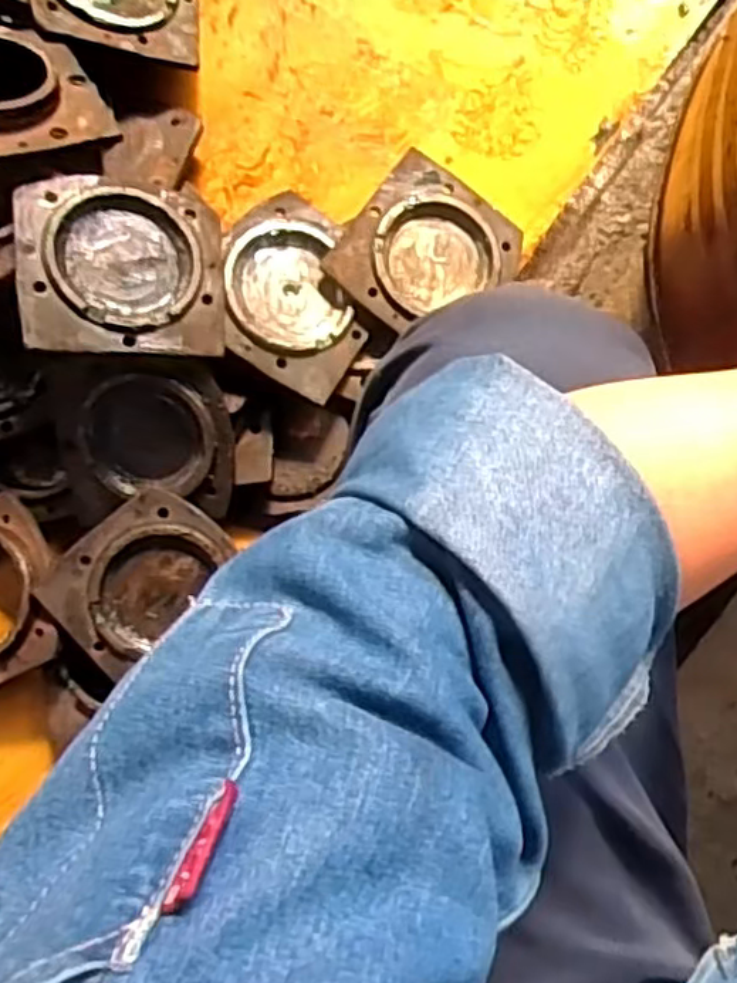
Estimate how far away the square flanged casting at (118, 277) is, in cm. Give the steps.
Endpoints: (15, 265), (220, 265)
Actual size ≈ 18.8 cm
Size in pixels = 220 − 15 = 205 px
Focal length ≈ 890 px
Distance = focal length × actual size / size in pixels = 890 × 18.8 / 205 = 81.6 cm
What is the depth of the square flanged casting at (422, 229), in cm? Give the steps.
Endpoints: (385, 178), (510, 281)
Actual size ≈ 16.1 cm
Size in pixels = √((510 − 385)² + (281 − 178)²) = 162 px
Distance = focal length × actual size / size in pixels = 890 × 16.1 / 162 = 88.5 cm
